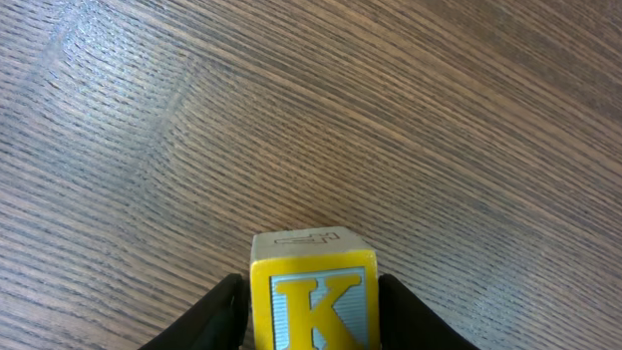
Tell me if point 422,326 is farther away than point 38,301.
no

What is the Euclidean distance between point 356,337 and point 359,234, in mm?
39 mm

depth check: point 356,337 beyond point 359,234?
no

